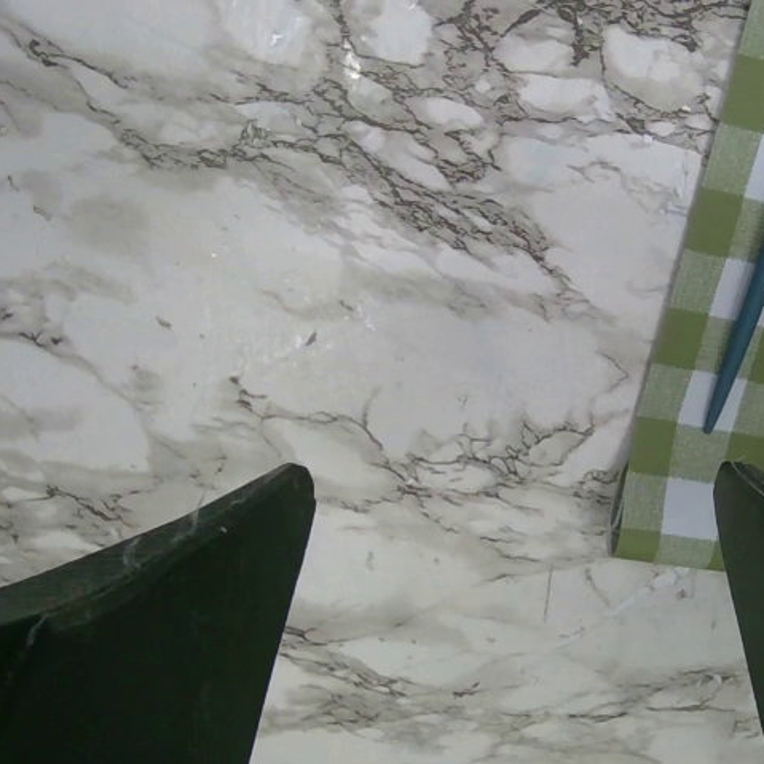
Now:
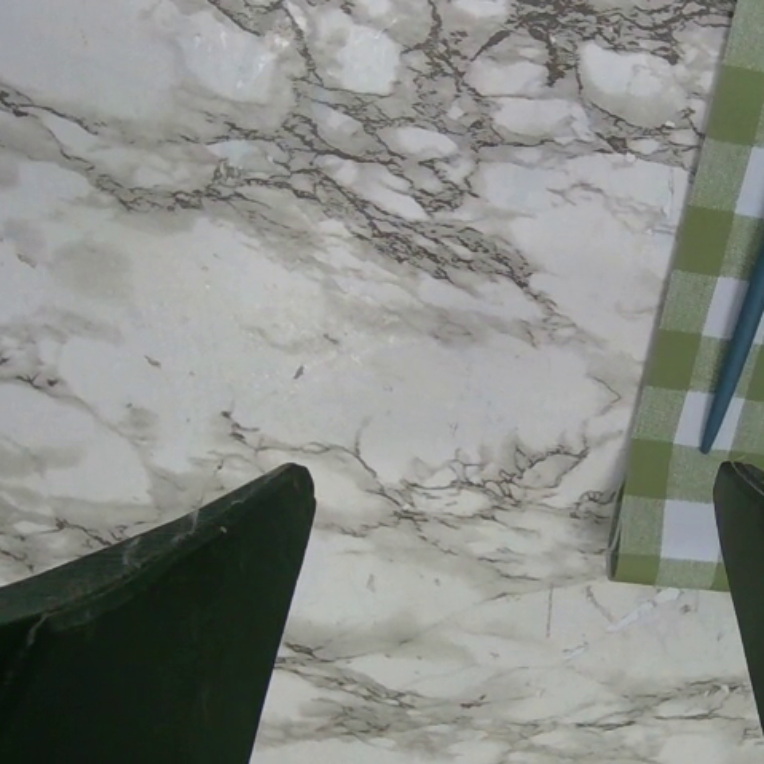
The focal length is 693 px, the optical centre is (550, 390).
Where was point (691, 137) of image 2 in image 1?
[705, 122]
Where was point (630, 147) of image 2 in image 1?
[648, 129]
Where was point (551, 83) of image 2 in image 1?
[576, 63]
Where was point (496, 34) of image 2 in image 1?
[527, 12]
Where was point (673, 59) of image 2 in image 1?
[692, 47]
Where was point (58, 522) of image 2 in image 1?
[48, 489]
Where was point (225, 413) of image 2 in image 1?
[233, 379]
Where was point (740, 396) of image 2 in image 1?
[743, 377]
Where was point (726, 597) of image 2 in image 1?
[723, 580]
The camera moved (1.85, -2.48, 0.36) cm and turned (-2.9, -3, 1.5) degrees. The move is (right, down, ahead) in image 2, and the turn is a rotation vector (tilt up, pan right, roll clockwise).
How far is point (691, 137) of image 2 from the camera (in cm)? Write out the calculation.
Match in image 1: (705, 122)
Lens distortion: small
With the camera's turn undone = (705, 122) rotated by (2.9, 3, -1.5) degrees = (740, 72)
Disparity in y = 72 - 137 = -65 px
Pixels from centre = 72 - 390 = -318 px
Depth = (focal length · move down - pixels from centre · move ahead) / disparity = (693 · (-2.48) - (-318) · 0.36) / (-65) = (-1718.64 - (-114.48)) / (-65) = -1604.16 / (-65) = 24.7 cm
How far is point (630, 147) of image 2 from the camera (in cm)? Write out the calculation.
Match in image 1: (648, 129)
Lens distortion: small
With the camera's turn undone = (648, 129) rotated by (2.9, 3, -1.5) degrees = (680, 83)
Disparity in y = 83 - 147 = -64 px
Pixels from centre = 83 - 390 = -307 px
Depth = (focal length · move down - pixels from centre · move ahead) / disparity = (693 · (-2.48) - (-307) · 0.36) / (-64) = (-1718.64 - (-110.52)) / (-64) = -1608.12 / (-64) = 25.1 cm
